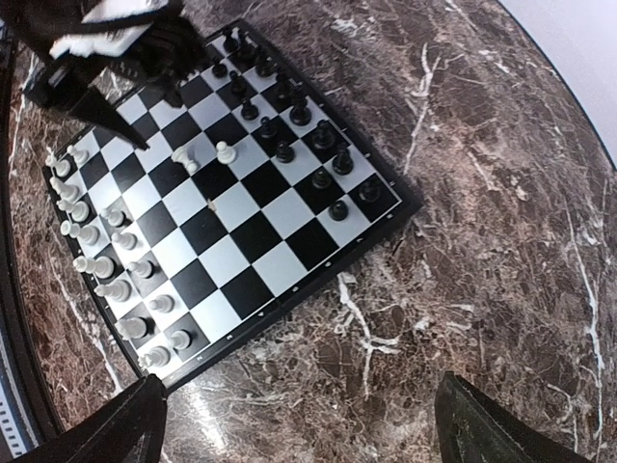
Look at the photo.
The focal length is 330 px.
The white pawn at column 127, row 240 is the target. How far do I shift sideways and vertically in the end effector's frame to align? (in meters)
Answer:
Left: 0.15 meters, down: 0.03 meters.
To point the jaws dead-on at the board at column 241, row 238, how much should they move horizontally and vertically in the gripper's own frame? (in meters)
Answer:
Left: 0.05 meters, down: 0.03 meters.
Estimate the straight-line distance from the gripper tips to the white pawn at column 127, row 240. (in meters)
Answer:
Approximately 0.23 meters.
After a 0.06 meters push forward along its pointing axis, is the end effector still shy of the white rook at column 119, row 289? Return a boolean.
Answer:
True
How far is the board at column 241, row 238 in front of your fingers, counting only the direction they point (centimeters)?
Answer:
Approximately 17 centimeters.
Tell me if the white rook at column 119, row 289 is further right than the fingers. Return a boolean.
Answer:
False
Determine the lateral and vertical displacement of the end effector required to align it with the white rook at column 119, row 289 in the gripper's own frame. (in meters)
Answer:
Left: 0.15 meters, down: 0.06 meters.
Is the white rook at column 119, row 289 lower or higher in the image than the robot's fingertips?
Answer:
Higher.
